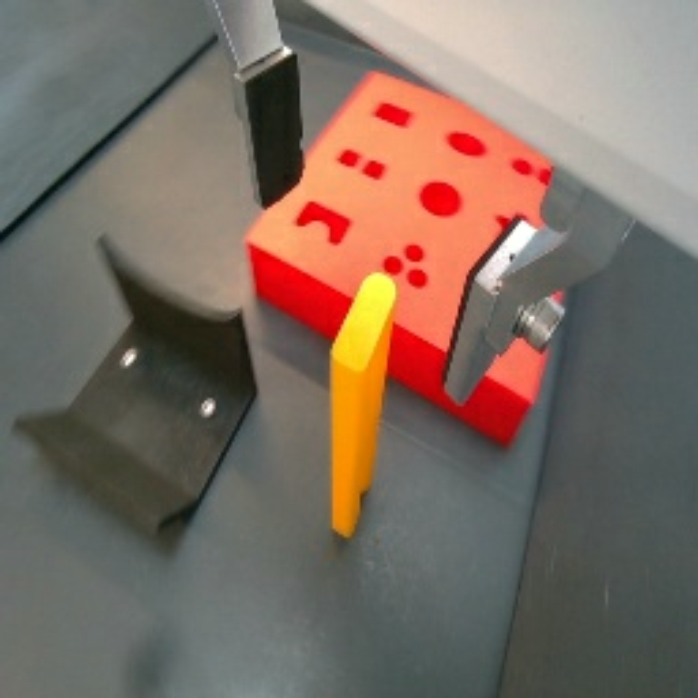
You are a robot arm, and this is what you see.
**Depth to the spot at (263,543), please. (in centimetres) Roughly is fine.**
28 centimetres

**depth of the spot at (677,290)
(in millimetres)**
294 millimetres

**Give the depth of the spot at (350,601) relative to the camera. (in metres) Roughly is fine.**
0.27 metres

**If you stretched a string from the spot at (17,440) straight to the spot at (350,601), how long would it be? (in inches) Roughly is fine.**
10 inches

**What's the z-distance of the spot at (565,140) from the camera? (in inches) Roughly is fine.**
3 inches

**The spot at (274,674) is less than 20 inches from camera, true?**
Yep

